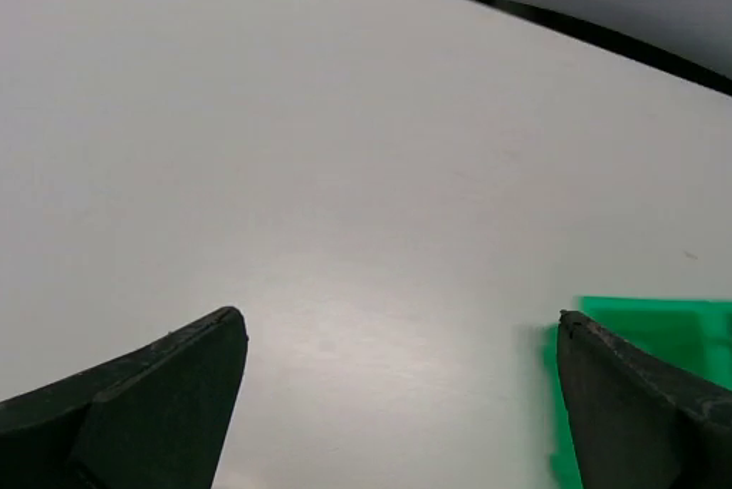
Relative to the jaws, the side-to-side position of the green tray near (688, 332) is 23 centimeters right.
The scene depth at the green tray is 46 centimeters.
